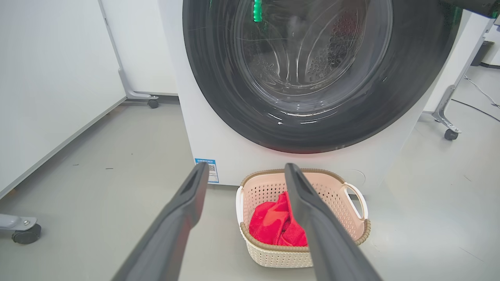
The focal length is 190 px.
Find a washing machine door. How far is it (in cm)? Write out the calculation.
Location: (410, 90)
Opposite edges: (194, 76), (436, 76)
Size in the image = 436 - 194 = 242 px
Real size: about 44.1 cm
Depth = focal length * real size / size in the image = 190 * 44.1 / 242 = 34.6 cm
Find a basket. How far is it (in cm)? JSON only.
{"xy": [361, 230], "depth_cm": 39.0}
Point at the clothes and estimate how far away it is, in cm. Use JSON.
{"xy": [271, 223], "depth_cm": 43.9}
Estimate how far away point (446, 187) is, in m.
0.647
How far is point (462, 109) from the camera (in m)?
1.185
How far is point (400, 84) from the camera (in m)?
0.341
